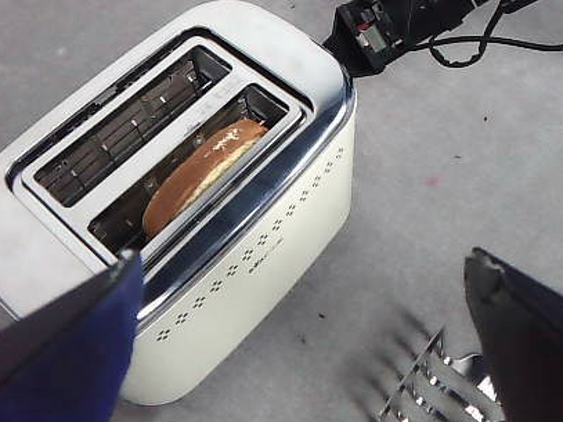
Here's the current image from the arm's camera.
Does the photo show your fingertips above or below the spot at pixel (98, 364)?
In the photo, the fingertips are above the spot at pixel (98, 364).
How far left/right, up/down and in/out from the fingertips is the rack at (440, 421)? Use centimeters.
10.0 centimeters right, 28.5 centimeters down and 25.2 centimeters forward in the gripper frame.
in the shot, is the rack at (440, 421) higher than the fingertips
No.
